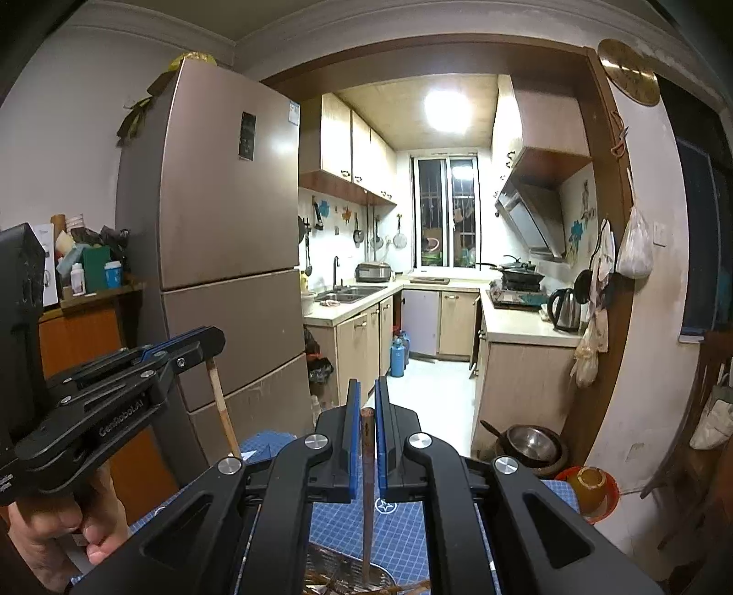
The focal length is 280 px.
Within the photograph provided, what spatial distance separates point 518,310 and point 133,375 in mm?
1837

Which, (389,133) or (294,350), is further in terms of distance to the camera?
(389,133)

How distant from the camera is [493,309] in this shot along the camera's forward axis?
1.663 metres

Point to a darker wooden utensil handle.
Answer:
(368,494)

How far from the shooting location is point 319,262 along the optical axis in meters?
2.320

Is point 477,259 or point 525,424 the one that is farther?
point 477,259

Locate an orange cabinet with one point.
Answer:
(69,348)

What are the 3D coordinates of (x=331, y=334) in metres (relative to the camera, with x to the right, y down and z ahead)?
(-0.185, 0.127, 1.531)

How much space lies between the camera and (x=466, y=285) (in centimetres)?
264.6

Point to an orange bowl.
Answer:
(591, 485)

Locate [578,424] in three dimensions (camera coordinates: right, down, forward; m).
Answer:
(1.023, 0.544, 0.990)

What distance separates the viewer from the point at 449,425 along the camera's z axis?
1766 millimetres

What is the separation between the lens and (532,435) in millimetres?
1135

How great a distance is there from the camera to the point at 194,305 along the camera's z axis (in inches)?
25.78

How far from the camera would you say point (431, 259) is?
3197 millimetres

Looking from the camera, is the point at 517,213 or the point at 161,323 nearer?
the point at 161,323

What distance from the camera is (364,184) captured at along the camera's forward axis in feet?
6.932

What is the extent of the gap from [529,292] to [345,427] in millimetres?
1875

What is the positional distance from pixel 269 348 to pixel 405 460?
931mm

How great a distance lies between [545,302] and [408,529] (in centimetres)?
166.7
